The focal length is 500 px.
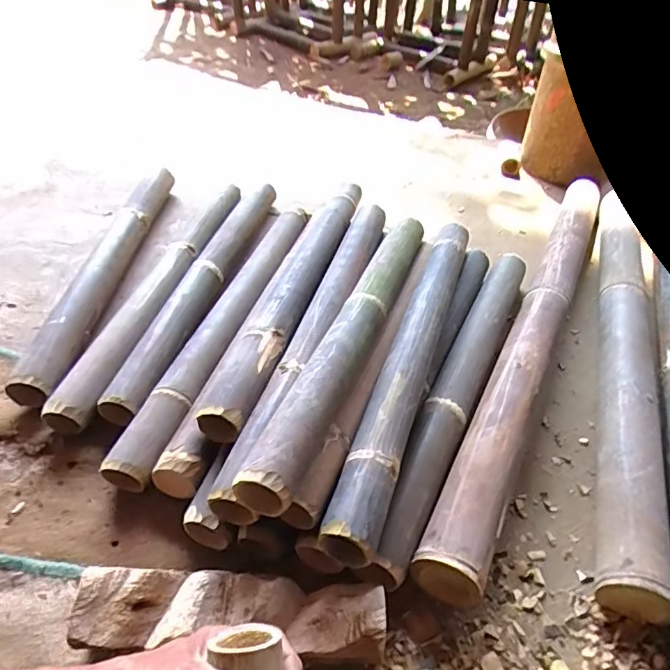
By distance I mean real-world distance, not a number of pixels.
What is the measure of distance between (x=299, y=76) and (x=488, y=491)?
2.451m

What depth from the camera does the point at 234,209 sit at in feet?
3.312

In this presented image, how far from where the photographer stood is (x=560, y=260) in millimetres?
940

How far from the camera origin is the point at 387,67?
2617mm

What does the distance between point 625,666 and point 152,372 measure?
65.1cm

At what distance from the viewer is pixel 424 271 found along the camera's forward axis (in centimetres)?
83.4

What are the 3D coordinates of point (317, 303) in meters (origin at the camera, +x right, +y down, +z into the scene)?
(-0.026, -0.047, 0.746)

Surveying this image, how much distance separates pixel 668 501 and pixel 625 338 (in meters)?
0.278

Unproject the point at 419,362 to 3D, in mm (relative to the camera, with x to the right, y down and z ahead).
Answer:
(111, 36, 655)

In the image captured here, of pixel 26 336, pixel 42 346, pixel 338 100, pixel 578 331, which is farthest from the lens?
pixel 338 100

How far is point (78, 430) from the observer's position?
25.87 inches

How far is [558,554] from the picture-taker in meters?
0.600

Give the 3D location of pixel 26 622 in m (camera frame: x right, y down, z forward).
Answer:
(-0.316, 0.294, 0.509)

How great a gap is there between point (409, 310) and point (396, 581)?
1.229 ft

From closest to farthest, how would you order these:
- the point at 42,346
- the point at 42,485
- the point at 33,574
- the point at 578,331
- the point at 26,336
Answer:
the point at 33,574
the point at 42,485
the point at 42,346
the point at 26,336
the point at 578,331

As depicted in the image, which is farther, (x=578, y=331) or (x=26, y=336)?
(x=578, y=331)

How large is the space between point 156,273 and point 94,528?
422 mm

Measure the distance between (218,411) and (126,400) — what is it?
0.518 feet

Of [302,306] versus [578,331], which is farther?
[578,331]

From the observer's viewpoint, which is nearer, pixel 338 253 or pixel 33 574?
pixel 33 574

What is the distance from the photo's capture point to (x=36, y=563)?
1.797 feet

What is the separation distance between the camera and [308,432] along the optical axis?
20.80 inches

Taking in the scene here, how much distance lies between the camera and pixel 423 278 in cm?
81.7
